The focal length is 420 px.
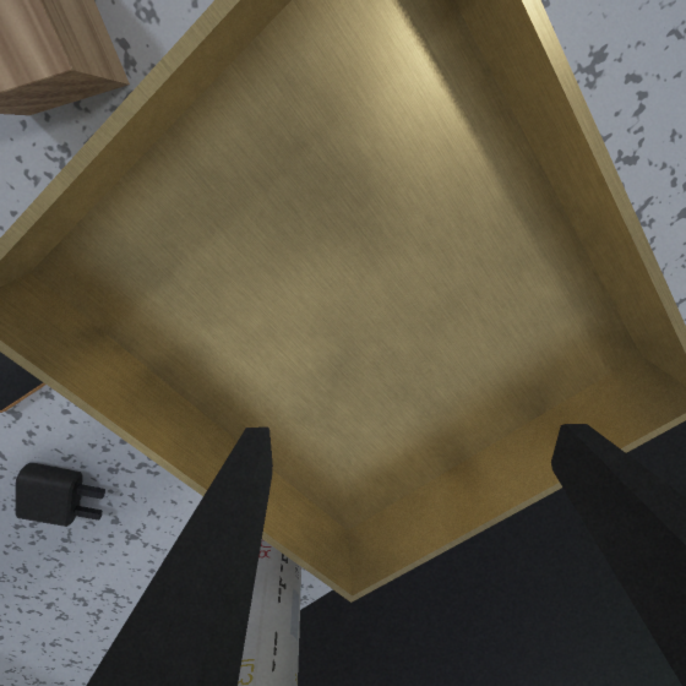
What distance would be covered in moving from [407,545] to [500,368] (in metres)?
0.14

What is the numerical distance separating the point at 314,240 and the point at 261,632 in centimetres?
24.8

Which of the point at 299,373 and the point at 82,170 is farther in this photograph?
the point at 299,373

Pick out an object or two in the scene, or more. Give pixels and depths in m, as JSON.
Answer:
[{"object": "plug", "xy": [53, 495], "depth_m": 0.282}, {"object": "cube", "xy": [54, 55], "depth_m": 0.147}, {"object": "bin", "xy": [352, 272], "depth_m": 0.238}, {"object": "can", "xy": [273, 622], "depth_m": 0.275}]

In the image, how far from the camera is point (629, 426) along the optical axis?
9.68 inches

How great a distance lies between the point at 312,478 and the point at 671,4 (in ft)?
1.08

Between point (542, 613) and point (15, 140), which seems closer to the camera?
point (15, 140)

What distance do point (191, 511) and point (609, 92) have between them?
1.225 ft

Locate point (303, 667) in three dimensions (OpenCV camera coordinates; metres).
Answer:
(-0.176, 1.432, 1.840)

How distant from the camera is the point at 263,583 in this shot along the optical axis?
0.30 metres

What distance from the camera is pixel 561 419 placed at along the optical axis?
0.28 metres

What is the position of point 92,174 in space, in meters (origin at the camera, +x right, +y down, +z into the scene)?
(-0.103, -0.070, 0.172)

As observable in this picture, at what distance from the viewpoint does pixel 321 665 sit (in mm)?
1844

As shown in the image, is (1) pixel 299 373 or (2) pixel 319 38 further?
(1) pixel 299 373

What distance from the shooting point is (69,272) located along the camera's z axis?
0.23 meters

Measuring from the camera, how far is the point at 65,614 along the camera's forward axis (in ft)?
1.21

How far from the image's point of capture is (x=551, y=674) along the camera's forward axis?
6.524 feet

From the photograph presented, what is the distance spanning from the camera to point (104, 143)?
0.16 meters
